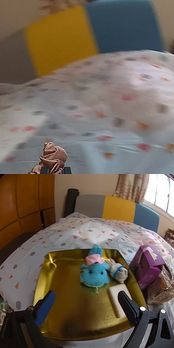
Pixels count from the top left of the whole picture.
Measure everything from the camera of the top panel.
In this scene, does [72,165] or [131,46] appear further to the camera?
[131,46]

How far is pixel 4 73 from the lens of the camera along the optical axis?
97.8 centimetres

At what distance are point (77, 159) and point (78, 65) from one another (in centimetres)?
56.5

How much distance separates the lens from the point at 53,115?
56.4 cm

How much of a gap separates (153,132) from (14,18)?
1174 millimetres

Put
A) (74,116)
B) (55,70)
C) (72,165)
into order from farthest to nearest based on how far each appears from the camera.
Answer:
(55,70) → (74,116) → (72,165)

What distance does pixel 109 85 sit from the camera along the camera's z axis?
574 mm

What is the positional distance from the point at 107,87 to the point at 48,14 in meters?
0.733

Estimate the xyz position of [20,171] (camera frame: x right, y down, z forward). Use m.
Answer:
(-0.180, 0.228, 0.355)

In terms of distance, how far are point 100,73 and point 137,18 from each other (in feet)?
1.279

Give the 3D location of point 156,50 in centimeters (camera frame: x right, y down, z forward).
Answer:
(38.3, -21.5, 78.5)

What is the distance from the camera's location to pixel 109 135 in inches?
16.52

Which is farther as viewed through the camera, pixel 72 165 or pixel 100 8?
pixel 100 8

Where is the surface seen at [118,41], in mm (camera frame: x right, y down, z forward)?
(171, -247, 799)

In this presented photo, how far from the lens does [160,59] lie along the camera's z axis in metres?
0.616

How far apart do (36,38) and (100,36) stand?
366 mm

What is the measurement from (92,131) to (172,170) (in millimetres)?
257

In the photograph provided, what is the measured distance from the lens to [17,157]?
1.324ft

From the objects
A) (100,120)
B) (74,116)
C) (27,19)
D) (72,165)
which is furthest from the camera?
(27,19)

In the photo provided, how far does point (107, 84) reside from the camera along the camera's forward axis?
0.589 m

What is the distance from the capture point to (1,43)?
94.9cm

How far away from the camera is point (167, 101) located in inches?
15.41

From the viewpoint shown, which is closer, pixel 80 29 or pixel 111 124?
pixel 111 124
